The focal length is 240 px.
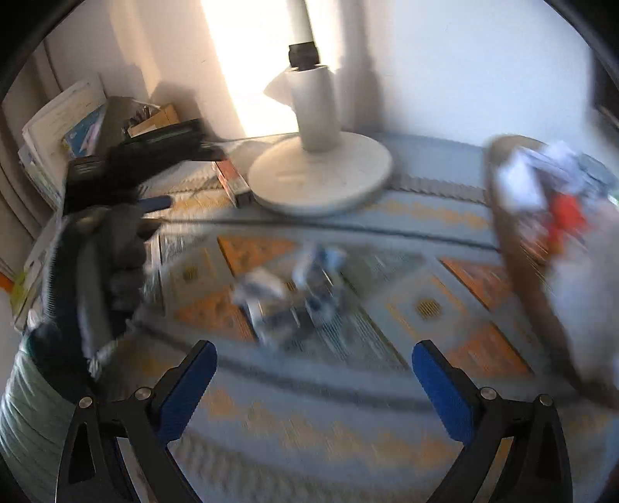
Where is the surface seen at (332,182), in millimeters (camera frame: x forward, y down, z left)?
(208, -85, -18)

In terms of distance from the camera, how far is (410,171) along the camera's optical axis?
8.80 inches

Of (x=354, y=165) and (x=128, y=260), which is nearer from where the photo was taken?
(x=128, y=260)

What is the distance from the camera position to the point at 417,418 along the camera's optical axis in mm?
109

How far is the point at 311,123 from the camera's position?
0.22m

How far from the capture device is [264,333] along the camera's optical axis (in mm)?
155

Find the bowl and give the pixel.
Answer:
(530, 286)

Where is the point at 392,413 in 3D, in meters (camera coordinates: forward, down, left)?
(0.114, 0.079, -0.045)

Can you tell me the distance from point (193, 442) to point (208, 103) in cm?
42.4

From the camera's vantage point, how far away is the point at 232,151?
0.32 meters

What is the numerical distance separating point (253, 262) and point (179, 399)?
134mm

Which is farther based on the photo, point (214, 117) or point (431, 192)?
point (214, 117)

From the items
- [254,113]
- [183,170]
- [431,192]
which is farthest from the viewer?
[183,170]

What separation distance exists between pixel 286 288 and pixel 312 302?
22mm

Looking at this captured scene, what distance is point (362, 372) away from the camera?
13.1 cm

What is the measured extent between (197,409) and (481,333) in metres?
0.20

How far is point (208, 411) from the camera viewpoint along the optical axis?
0.423 ft

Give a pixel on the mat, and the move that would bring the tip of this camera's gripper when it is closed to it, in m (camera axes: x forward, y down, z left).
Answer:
(348,433), offset (-0.017, 0.053, -0.019)

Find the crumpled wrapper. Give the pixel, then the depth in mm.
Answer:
(290, 302), 162 mm

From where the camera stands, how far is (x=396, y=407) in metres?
0.12
